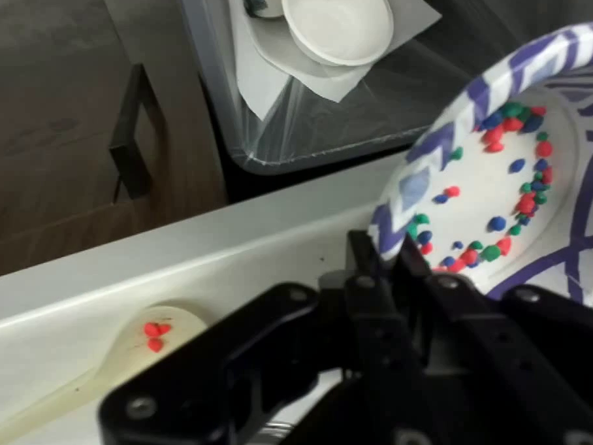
The pale spoon seen at (130,349) has a depth from the camera of 8.4 in.
Seen from the camera, point (270,271) lies at a depth of 8.5 in.
Of point (168,214) and point (345,121), nearest the camera position is point (168,214).
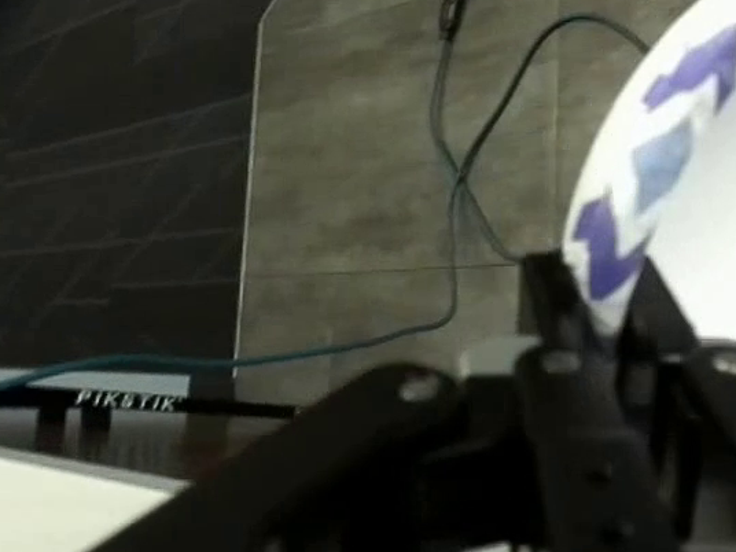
Point (17,242) has a depth from the camera of 108.7 in.
Seen from the camera, point (518,225) lies at a depth of 59.4 in.
Of point (228,36) and point (52,412), nearest the camera position is point (52,412).
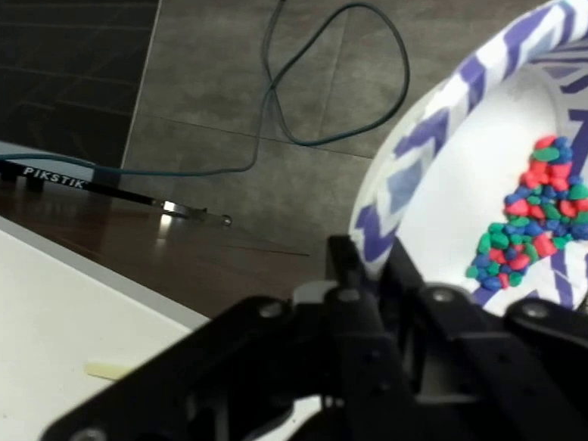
The plate seen at (455,184) has a depth from the camera of 7.9 in.
Seen from the camera, point (432,215) lies at a depth of 7.9 in.
Of point (566,247) and point (145,368), nearest the camera position is point (145,368).
